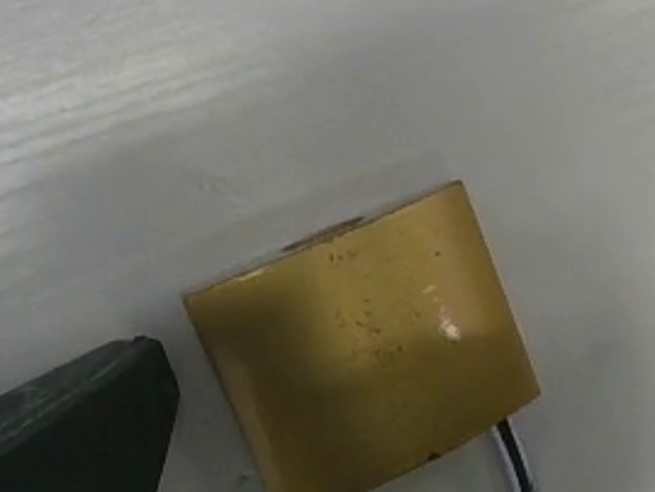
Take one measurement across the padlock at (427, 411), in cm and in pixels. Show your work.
True span ≈ 4.7 cm
Opposite edges: (263, 482), (531, 367)
Span in pixels = sqrt((531 - 263)^2 + (482 - 367)^2) = 292 px
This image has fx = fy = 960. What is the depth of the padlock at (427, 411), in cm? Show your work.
Depth = focal length * true span / span in pixels = 960 * 4.7 / 292 = 15.5 cm
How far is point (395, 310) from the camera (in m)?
0.150
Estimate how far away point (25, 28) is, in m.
0.145
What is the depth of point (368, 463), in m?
0.150
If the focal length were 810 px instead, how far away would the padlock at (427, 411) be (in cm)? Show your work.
Depth = focal length * true span / span in pixels = 810 * 4.7 / 292 = 13.0 cm
